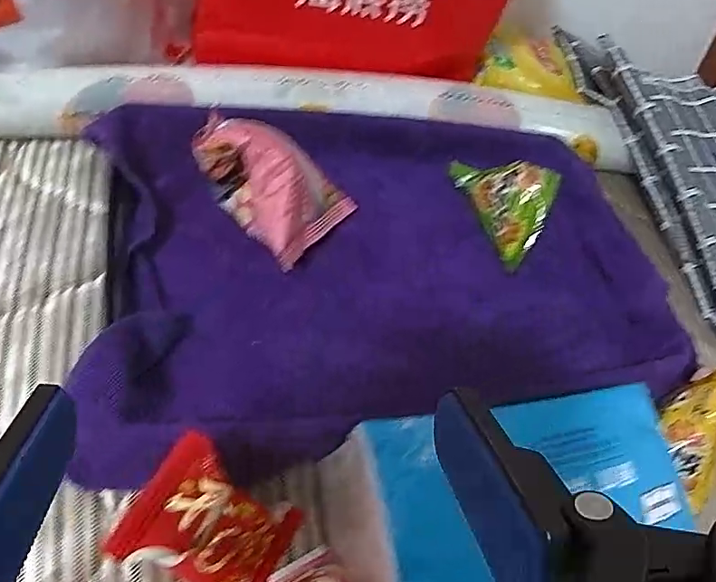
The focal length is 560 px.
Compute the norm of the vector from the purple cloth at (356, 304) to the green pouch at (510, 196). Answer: Around 12.3 cm
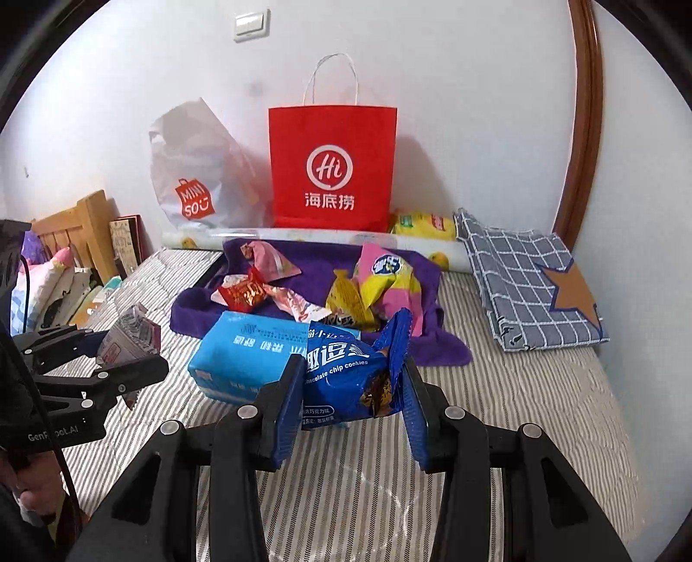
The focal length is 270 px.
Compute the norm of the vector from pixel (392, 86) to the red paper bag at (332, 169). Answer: Around 24.0 cm
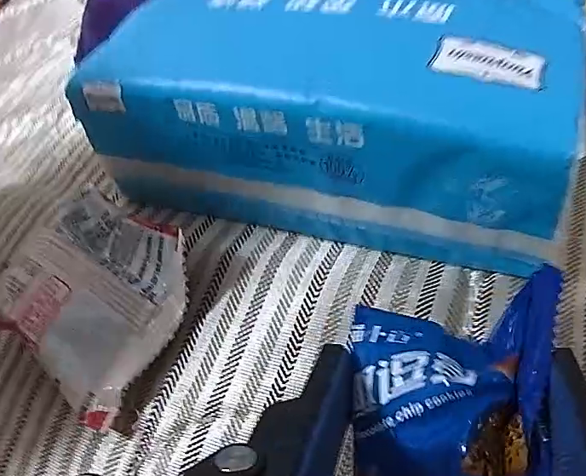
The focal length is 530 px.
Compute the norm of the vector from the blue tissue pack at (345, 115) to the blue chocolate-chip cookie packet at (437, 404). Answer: Around 6.6 cm
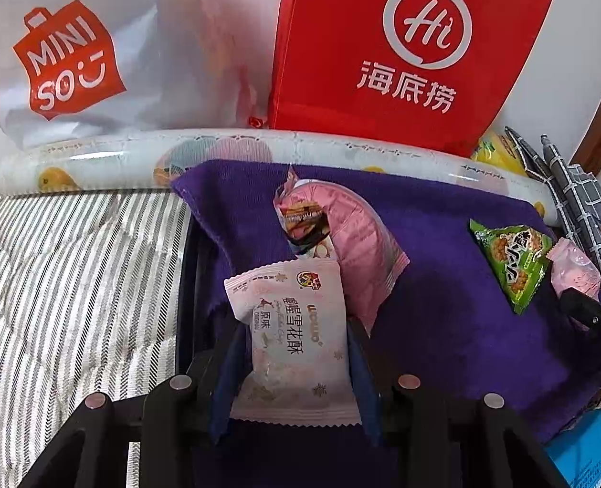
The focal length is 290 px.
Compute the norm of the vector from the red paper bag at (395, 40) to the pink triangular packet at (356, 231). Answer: Around 17.3 cm
